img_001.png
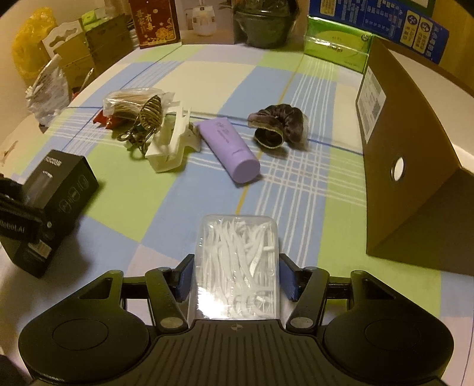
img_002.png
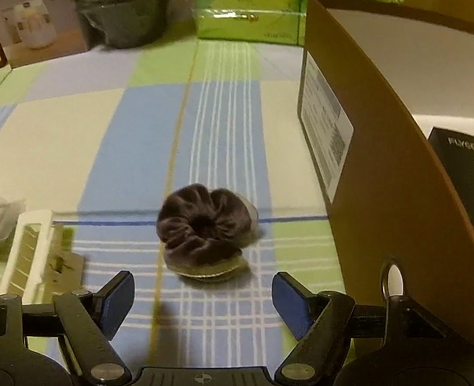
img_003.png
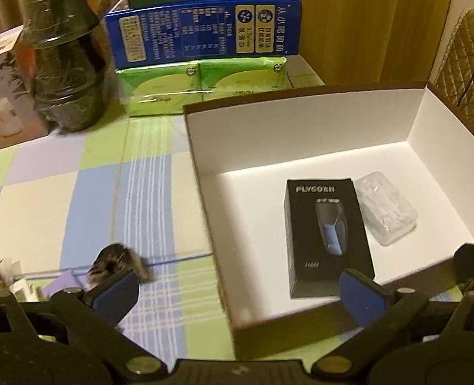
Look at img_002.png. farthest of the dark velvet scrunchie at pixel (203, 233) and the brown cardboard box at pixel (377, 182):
the dark velvet scrunchie
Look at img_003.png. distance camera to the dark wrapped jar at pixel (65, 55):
402 mm
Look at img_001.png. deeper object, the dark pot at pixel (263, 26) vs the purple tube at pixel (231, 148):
the dark pot
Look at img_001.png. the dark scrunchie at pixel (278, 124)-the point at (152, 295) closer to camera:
the point at (152, 295)
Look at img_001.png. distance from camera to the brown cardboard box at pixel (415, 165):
107 mm
